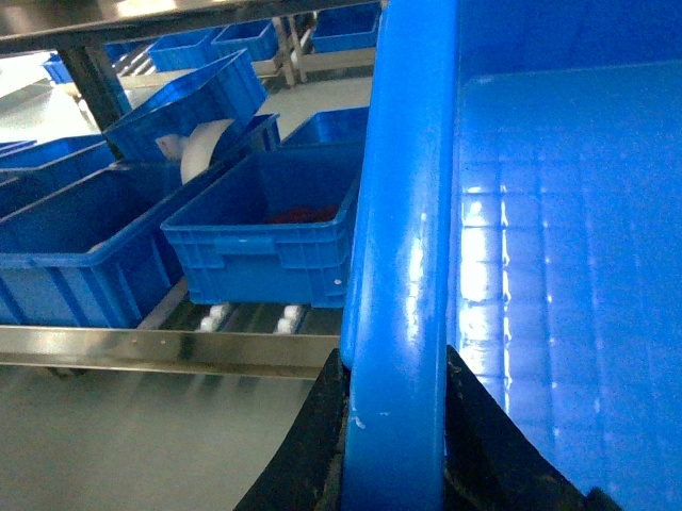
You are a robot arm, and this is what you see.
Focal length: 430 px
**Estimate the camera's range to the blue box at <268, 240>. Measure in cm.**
68.0 centimetres

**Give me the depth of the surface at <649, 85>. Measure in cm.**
25.9 centimetres

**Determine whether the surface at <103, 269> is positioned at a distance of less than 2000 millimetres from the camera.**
yes

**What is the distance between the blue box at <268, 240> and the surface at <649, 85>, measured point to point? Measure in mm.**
529 millimetres

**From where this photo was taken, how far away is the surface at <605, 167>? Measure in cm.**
24.2 centimetres

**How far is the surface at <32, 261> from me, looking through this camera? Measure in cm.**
69.9 centimetres

